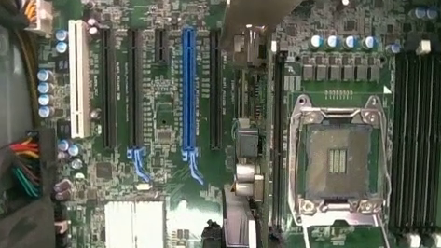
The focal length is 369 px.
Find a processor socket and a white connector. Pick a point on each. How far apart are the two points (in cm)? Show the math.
Processor socket: pixel (335, 159), depth ≈ 28.8 cm
White connector: pixel (76, 88), depth ≈ 27.0 cm
Difference in the image plane ≈ 20.4 cm
Depth difference = 28.8 - 27.0 = 1.8 cm
Distance = √(difference in the image plane² + depth difference²) = √(20.4² + 1.8²) = 20.5 cm
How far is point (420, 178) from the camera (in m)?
0.287
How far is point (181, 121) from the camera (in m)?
0.284
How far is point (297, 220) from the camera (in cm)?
28.9
